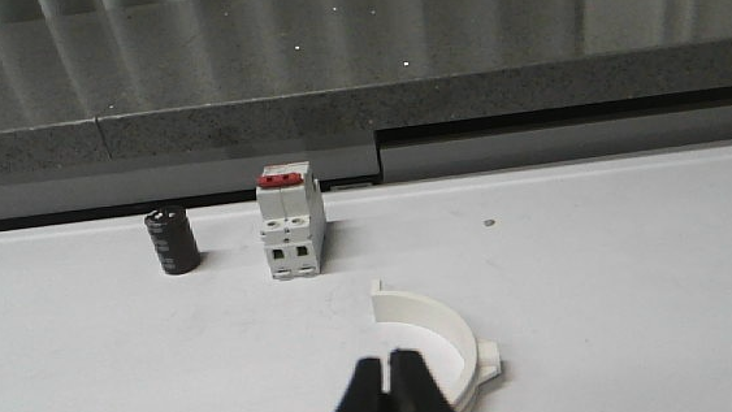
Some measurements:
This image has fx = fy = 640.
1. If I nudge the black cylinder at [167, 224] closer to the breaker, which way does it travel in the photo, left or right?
right
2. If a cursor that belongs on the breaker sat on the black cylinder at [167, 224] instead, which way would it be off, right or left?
left
